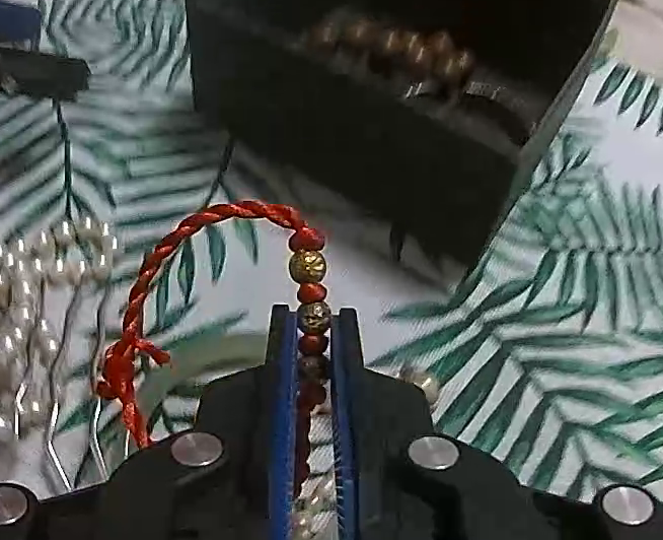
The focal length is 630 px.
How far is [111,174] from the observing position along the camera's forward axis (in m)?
0.224

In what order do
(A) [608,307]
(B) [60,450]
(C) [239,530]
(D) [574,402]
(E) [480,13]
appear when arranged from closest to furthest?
(C) [239,530] → (B) [60,450] → (D) [574,402] → (A) [608,307] → (E) [480,13]

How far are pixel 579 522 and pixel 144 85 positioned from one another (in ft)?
0.791

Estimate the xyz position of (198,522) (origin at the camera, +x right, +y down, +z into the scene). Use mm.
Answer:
(-16, 32, 73)

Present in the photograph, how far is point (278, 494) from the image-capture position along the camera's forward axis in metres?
0.079

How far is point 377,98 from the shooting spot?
180 mm

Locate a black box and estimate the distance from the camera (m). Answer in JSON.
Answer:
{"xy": [338, 120], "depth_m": 0.197}

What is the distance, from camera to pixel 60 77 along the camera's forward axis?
0.206 metres

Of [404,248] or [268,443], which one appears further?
[404,248]

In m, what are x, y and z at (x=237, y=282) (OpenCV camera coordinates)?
(-0.030, 0.004, 0.203)

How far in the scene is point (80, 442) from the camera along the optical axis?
6.50 inches

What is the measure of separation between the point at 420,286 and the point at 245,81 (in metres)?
0.093

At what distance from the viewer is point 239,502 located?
77 millimetres

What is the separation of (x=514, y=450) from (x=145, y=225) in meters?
0.142

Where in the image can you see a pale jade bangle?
(206,361)

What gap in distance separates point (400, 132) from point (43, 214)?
0.428ft

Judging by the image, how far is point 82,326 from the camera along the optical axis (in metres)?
0.187

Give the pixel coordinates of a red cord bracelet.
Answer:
(249, 212)

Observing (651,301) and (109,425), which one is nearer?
(109,425)

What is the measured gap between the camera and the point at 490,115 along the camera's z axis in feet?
0.836
